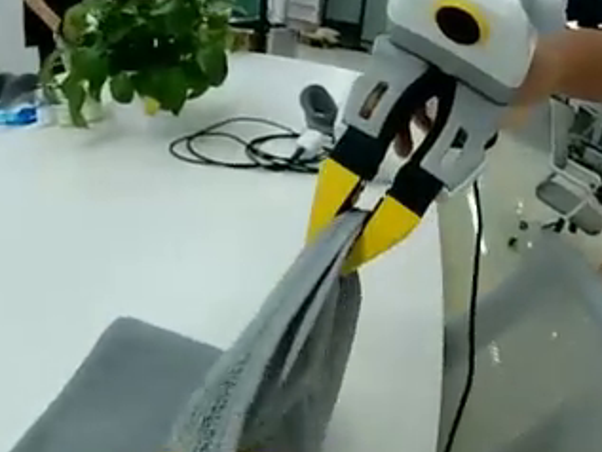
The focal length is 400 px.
Give me the range from the camera to point [86, 225]. In cm, please. -> 46.1 cm.
Tell me how far into the scene point [97, 150] sits, measured from the camera. In cm, please. -> 64.8 cm.
Need to know the nearer one: point [118, 325] or point [150, 282]. -> Point [118, 325].
From where this photo was taken, how far away is point [245, 107] (cm)? -> 96.2 cm.
